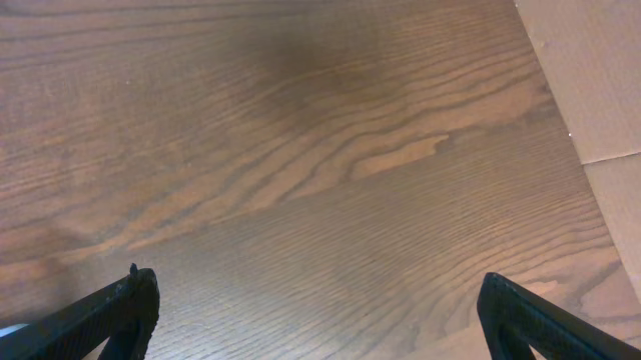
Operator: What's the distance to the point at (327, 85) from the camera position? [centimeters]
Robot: 34.7 cm
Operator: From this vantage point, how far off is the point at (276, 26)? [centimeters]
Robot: 34.8 cm
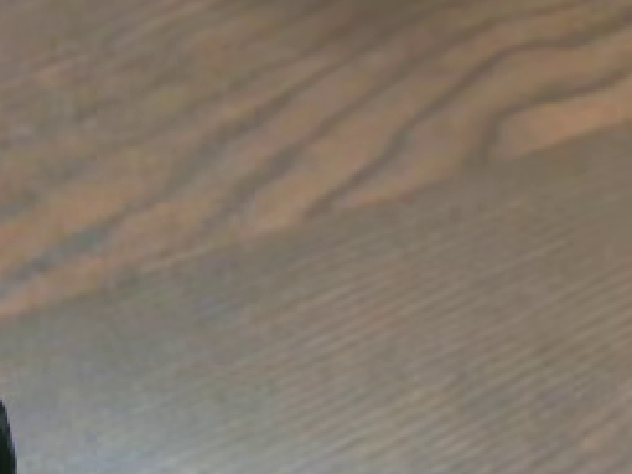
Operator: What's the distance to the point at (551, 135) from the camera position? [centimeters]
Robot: 32.8 cm
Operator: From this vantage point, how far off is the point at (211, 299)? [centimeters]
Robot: 31.8 cm
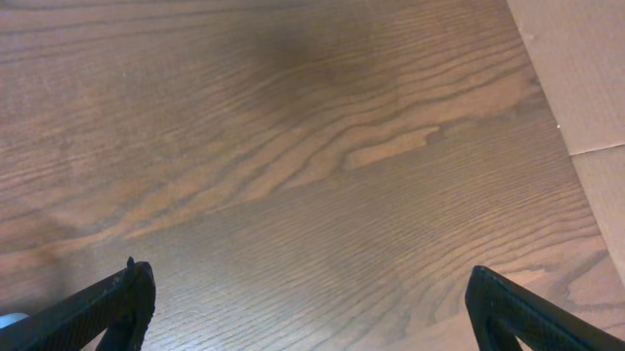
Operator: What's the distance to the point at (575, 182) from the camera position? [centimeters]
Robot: 37.9 cm
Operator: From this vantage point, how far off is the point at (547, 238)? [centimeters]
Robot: 36.2 cm
